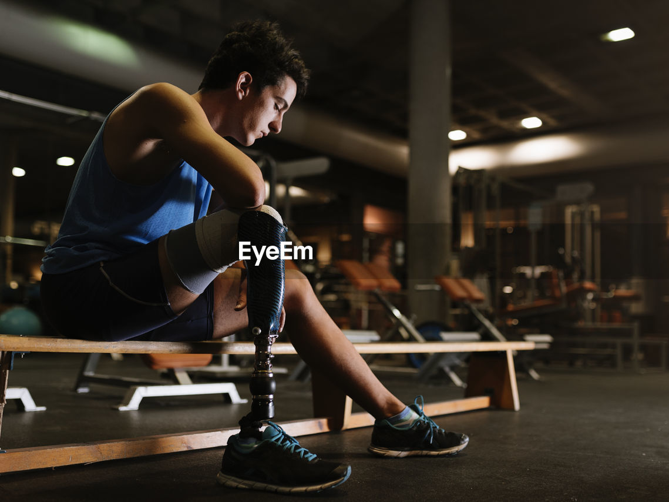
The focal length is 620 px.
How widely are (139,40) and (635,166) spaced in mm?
7372

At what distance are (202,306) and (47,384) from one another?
2.51m

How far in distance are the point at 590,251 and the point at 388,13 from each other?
3.51 metres

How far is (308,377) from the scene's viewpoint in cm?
400

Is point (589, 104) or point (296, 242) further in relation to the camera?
point (589, 104)

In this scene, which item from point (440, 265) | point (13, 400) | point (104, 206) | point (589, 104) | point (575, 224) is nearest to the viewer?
point (104, 206)

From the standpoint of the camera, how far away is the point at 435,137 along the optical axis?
19.8 ft

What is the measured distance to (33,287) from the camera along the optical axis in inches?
258

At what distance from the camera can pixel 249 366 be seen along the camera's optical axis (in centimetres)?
455

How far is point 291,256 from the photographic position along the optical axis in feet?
4.28

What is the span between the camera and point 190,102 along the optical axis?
110cm

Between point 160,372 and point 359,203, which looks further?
point 359,203

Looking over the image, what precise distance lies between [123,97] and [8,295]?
2.39 m

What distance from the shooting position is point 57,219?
815 cm

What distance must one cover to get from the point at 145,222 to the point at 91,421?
1.18m

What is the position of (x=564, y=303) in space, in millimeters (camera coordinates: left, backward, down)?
(-2030, -5511, 458)

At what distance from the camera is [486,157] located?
871cm

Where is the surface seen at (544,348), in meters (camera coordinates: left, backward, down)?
(-1.63, -4.87, 0.76)

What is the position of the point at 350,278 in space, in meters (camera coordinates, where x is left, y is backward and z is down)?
(-0.11, -4.34, 0.19)

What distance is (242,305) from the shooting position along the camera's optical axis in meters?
1.21

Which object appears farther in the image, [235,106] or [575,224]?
[575,224]

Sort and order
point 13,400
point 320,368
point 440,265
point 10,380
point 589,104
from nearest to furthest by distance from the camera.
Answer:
point 320,368 → point 13,400 → point 10,380 → point 440,265 → point 589,104

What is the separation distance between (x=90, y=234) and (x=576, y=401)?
2.61m
